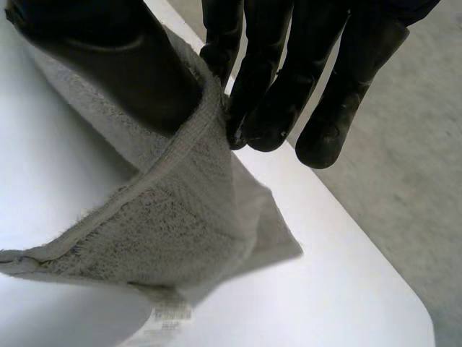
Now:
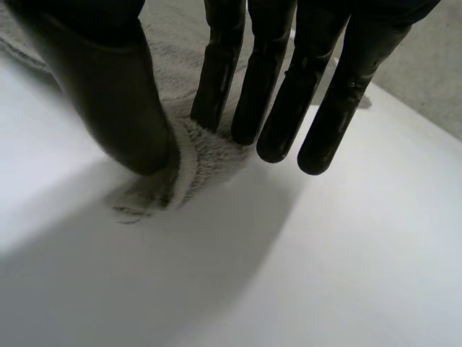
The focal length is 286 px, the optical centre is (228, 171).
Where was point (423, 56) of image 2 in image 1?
[365, 178]
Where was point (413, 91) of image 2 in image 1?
[354, 202]
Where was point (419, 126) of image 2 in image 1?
[347, 234]
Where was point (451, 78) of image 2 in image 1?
[382, 202]
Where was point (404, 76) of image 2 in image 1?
[349, 189]
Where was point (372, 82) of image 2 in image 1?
[325, 186]
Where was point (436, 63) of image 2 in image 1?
[373, 187]
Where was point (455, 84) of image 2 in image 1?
[384, 207]
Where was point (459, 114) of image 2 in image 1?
[384, 231]
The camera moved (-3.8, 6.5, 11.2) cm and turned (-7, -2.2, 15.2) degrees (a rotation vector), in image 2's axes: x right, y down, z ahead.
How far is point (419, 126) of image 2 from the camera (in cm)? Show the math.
In image 1: (347, 234)
Lens distortion: small
Without the rotation = (347, 234) rotated by (7, 2.2, -15.2) degrees = (366, 165)
Parallax in x = 366 - 419 = -53 px
Pixels from centre = 366 - 228 = 138 px
Depth = (focal length * move right - pixels from centre * move ahead) / parallax = (286 * (-3.8) - 138 * 11.2) / (-53) = (-1086.8 - 1545.6) / (-53) = -2632.4 / (-53) = 49.7 cm
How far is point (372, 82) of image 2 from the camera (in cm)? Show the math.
In image 1: (325, 186)
Lens distortion: small
Without the rotation = (325, 186) rotated by (7, 2.2, -15.2) degrees = (334, 123)
Parallax in y = 123 - 82 = 41 px
Pixels from centre = 123 - 171 = -48 px
Depth = (focal length * move down - pixels from centre * move ahead) / parallax = (286 * 6.5 - (-48) * 11.2) / 41 = (1859 - (-537.6)) / 41 = 2396.6 / 41 = 58.5 cm
